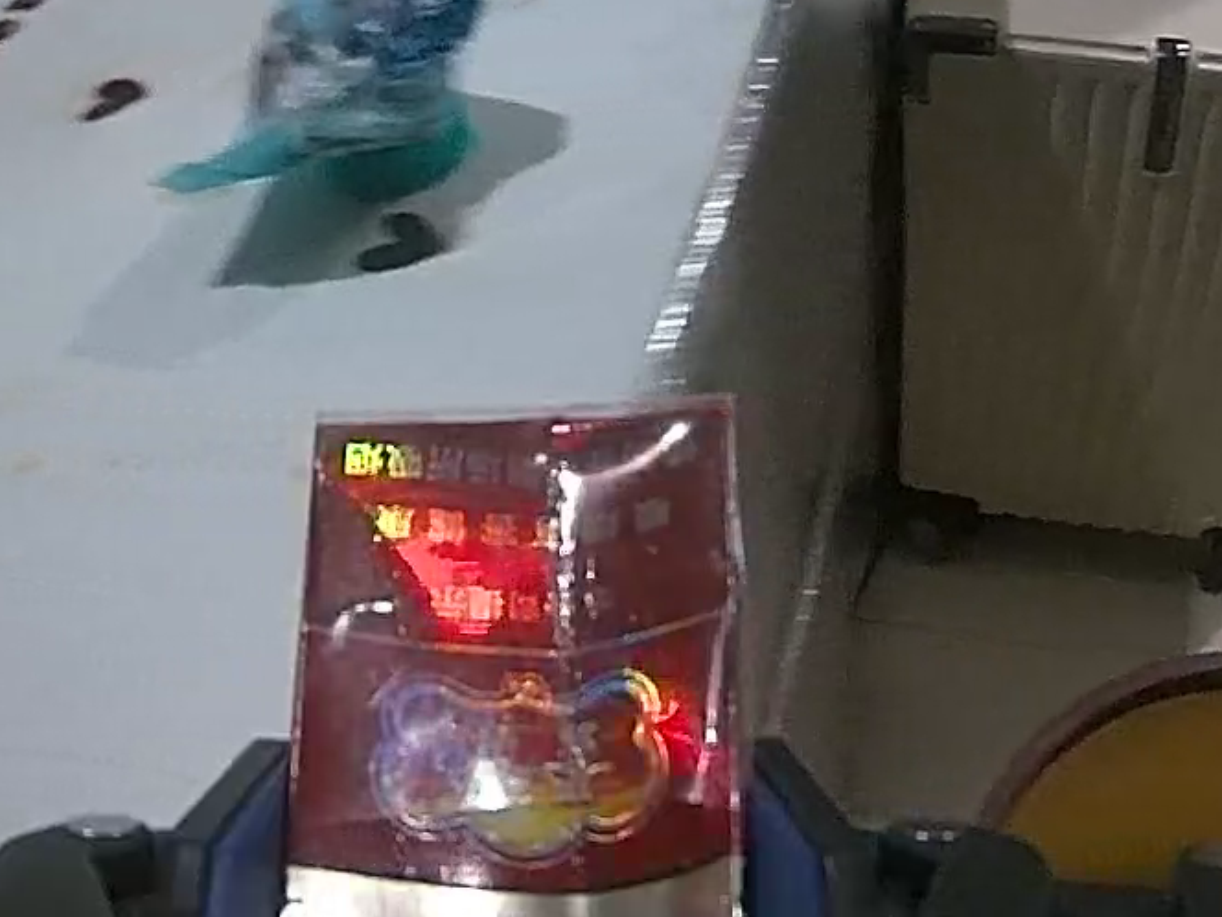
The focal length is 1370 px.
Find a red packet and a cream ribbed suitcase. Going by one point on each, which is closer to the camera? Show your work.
Red packet: pixel (521, 597), depth ≈ 14.0 cm
Cream ribbed suitcase: pixel (1156, 115), depth ≈ 77.8 cm
Comparison: 14.0 < 77.8
Closer: red packet
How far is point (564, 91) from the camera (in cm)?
45.6
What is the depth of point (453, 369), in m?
0.380
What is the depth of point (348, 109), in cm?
38.9
